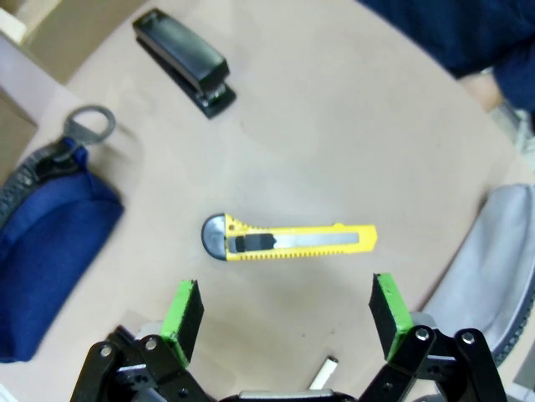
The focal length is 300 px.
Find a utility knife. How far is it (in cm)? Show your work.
Position in the image: (288, 239)
Edges: (201, 237), (377, 237)
Span in the image = 377 − 201 = 176 px
Actual span ≈ 15.3 cm
Depth = focal length × actual span ÷ span in the image = 300 × 15.3 ÷ 176 = 26.1 cm
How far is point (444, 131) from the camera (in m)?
0.28
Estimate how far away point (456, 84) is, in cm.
29.9
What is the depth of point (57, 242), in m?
0.18
